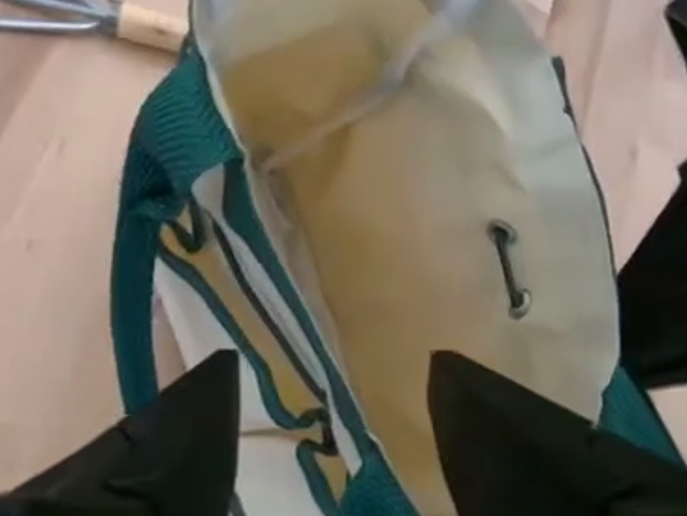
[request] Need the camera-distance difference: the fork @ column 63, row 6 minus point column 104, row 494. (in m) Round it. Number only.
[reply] 0.21
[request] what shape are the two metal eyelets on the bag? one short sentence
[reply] The eyelets are round rings.
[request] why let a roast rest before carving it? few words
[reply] So it keeps its juices
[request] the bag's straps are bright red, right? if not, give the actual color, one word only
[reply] Teal
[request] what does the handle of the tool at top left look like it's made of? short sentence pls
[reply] It looks like it's made of light-colored wood.
